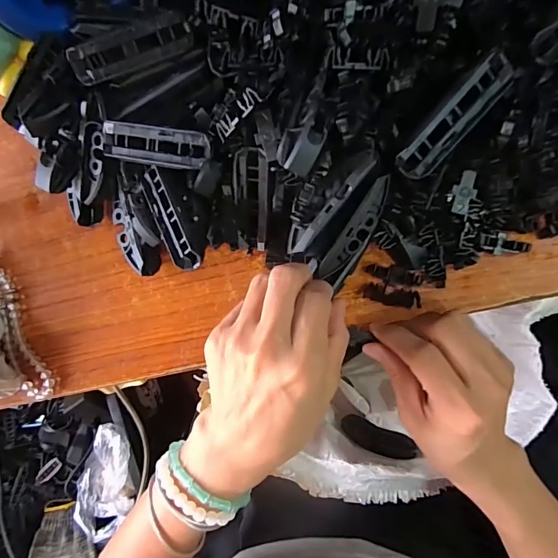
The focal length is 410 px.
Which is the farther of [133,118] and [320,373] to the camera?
[133,118]

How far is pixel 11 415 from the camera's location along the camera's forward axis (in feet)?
2.16

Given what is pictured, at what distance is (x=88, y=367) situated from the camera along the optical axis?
30.4 centimetres

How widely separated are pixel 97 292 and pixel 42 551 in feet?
1.90

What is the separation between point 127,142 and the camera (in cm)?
25.6

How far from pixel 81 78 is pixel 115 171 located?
2.20 inches

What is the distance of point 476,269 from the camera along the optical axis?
276mm

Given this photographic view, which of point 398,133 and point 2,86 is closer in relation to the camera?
point 398,133

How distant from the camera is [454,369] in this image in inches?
9.44

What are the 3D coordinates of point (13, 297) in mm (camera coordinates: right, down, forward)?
(-207, 15, 307)

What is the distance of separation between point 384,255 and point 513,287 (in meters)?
0.08

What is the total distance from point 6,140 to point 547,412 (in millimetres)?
484

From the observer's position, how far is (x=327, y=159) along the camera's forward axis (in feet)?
0.83

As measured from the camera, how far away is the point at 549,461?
63.8 centimetres

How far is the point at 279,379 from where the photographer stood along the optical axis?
0.20m

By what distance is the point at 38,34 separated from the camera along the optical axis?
0.28m

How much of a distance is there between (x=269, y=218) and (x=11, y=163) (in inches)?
8.47

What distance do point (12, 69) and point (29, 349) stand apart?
0.674 ft

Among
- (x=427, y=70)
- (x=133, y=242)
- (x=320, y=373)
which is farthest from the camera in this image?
(x=133, y=242)

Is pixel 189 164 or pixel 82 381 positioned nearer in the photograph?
pixel 189 164

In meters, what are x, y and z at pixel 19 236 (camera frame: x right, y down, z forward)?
(-0.202, -0.033, 0.310)

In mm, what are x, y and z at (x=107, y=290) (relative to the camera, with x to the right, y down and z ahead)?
(-130, 9, 304)

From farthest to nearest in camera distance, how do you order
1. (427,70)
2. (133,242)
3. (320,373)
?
(133,242) → (427,70) → (320,373)
